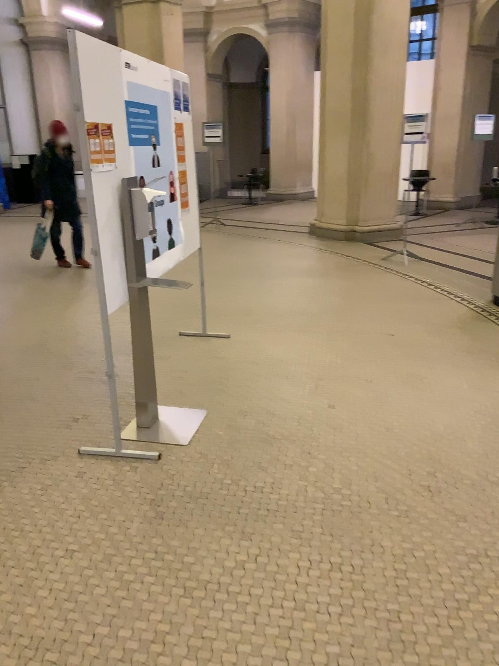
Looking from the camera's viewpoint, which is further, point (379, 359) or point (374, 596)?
point (379, 359)

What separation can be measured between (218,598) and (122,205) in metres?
1.77

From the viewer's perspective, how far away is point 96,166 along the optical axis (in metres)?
2.47

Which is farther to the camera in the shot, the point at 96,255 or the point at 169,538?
the point at 96,255

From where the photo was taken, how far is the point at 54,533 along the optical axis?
7.36ft

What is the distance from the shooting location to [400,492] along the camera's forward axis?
97.4 inches

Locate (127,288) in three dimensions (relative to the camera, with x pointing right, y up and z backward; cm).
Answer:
(-61, 19, -279)

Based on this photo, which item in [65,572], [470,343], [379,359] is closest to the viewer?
[65,572]

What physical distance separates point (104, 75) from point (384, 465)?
2213 millimetres

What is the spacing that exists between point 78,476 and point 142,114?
1.89 meters

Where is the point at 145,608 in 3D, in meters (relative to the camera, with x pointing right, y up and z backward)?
(-0.35, -0.96, -1.88)

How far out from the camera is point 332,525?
227 centimetres

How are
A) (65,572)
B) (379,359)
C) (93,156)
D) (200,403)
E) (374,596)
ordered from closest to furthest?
(374,596), (65,572), (93,156), (200,403), (379,359)

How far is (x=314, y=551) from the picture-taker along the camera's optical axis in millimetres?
2129

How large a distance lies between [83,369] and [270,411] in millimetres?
1457

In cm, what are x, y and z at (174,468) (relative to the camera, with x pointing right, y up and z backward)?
(-36, -69, -269)

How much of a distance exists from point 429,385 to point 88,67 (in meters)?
2.63

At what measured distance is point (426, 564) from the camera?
6.72ft

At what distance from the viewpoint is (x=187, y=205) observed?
398cm

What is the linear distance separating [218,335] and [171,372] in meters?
0.74

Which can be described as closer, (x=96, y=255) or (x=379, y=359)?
(x=96, y=255)

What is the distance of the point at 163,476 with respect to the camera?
2.62 m

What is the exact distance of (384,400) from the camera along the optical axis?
3.32 metres
